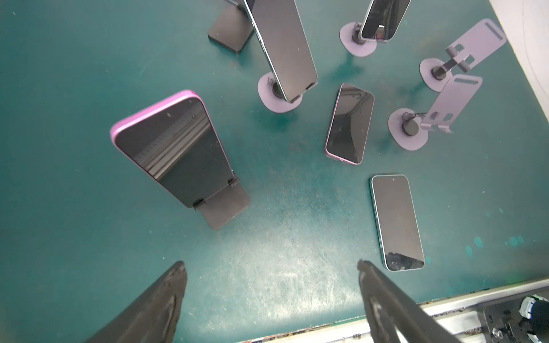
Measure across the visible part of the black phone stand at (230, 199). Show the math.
True span ≈ 7.0 cm
Endpoints: (206, 219), (244, 189)
Span in pixels = √((244 - 206)² + (219 - 189)²) = 48 px
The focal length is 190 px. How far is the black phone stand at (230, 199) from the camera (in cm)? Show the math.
Depth = focal length · true span / span in pixels = 190 · 7.0 / 48 = 27.7 cm
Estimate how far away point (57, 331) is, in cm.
23.8
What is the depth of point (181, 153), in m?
0.182
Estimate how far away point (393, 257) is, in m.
0.313
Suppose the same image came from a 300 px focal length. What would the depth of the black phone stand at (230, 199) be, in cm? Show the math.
Depth = focal length · true span / span in pixels = 300 · 7.0 / 48 = 43.8 cm
